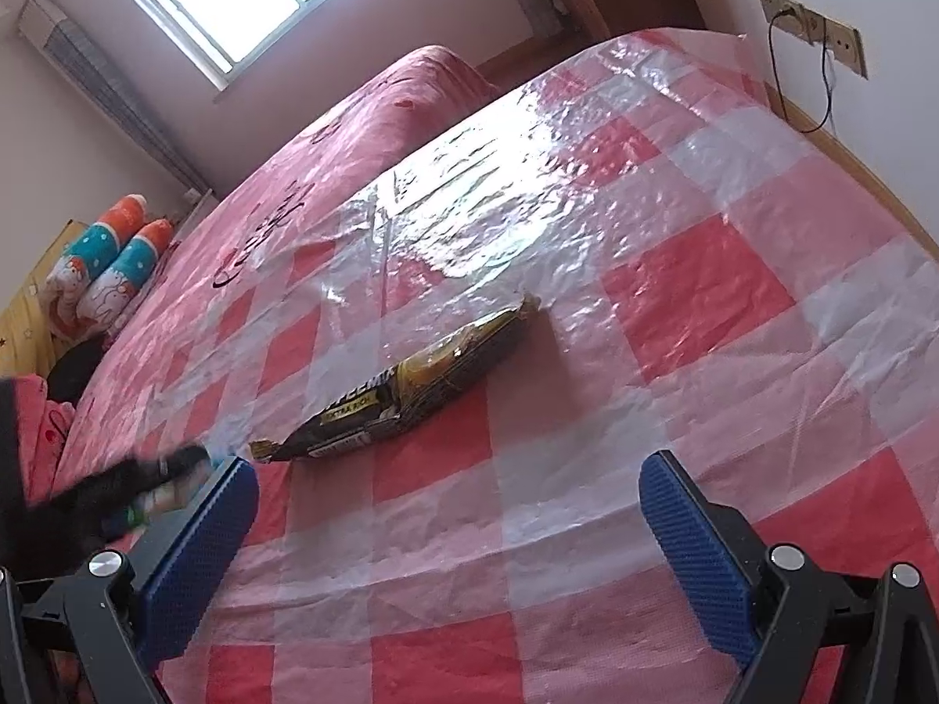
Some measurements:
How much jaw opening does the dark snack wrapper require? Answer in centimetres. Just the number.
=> 2.7
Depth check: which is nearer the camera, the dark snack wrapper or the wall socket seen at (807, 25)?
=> dark snack wrapper
